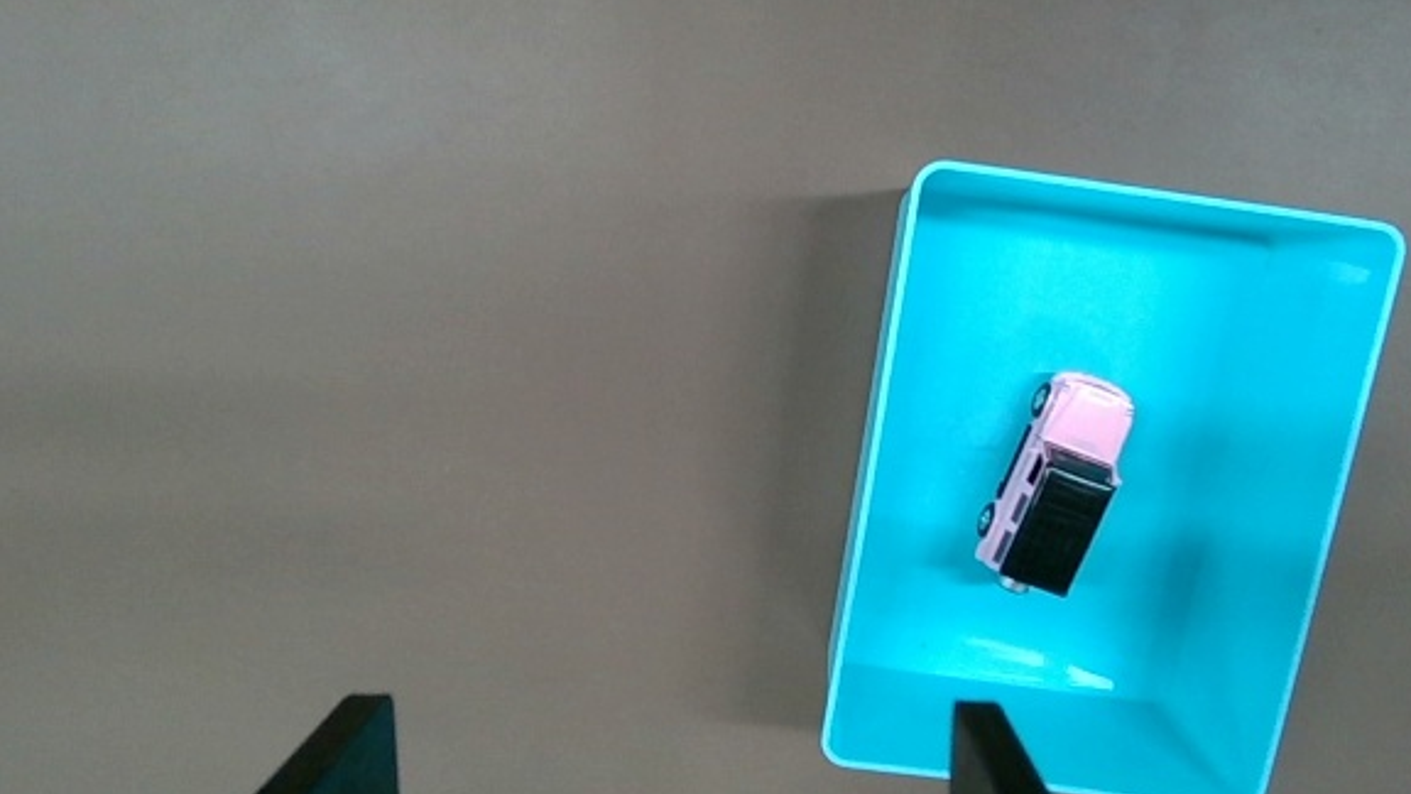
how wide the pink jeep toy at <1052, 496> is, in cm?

It's about 5.5 cm across.

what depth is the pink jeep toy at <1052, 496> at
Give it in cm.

Estimated at 52.8 cm.

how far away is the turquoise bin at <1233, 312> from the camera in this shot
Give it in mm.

It's 560 mm away.

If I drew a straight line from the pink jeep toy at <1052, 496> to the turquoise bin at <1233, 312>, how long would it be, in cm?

They're about 16.2 cm apart.

